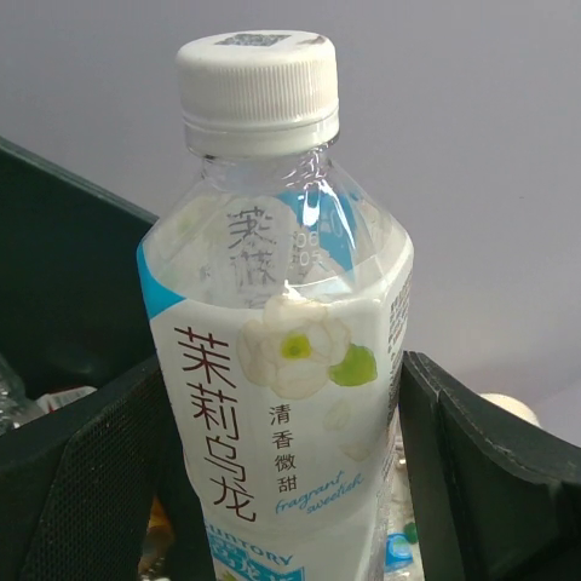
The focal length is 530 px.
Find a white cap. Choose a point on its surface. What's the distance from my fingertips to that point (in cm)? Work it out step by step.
Where the fingertips would meet: at (285, 362), depth ≈ 14.9 cm
White cap: at (258, 78), depth ≈ 9.2 cm
Ahead = object depth - fingertip depth = 9.2 - 14.9 = -5.7 cm
Right of the fingertips ≈ -0.2 cm
Down from the fingertips ≈ -5.7 cm
Distance = √(ahead² + right² + down²) = √((-5.7)² + (-0.2)² + (-5.7)²) = 8.1 cm
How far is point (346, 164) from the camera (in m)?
0.532
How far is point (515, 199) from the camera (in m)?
0.620
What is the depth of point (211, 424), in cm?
11.6
